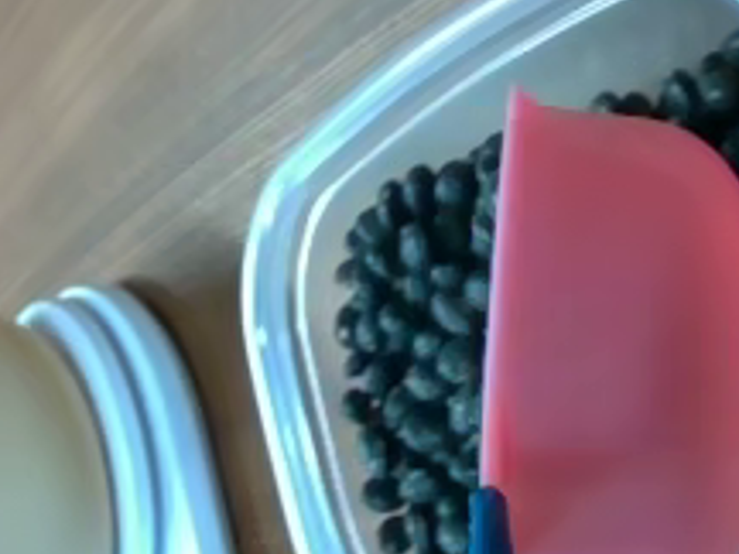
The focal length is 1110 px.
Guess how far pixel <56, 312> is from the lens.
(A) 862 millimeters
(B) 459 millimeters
(B)
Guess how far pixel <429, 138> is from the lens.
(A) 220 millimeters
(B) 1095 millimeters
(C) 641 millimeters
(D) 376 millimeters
(A)
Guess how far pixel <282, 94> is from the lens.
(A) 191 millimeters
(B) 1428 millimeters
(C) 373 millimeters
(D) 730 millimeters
(C)
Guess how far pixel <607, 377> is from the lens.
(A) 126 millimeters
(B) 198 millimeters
(A)
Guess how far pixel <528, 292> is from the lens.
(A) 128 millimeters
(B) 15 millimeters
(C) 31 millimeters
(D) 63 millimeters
(A)
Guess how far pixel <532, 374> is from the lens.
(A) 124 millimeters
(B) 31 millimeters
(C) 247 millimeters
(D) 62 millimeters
(A)
